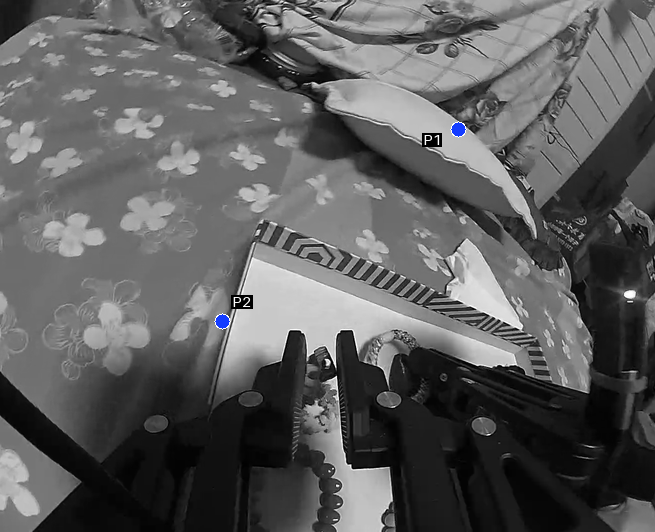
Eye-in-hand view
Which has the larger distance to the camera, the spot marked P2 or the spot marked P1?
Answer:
spot marked P1
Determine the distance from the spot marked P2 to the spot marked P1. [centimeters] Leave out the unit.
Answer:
43.0
